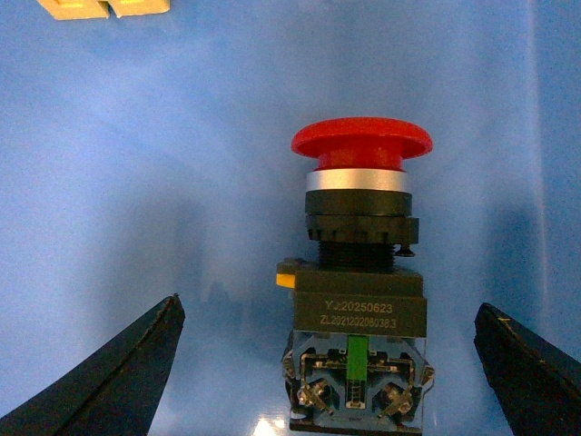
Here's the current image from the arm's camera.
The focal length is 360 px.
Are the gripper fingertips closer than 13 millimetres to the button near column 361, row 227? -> Nope.
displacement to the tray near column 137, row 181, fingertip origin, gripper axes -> Left by 62 millimetres, up by 19 millimetres and forward by 39 millimetres.
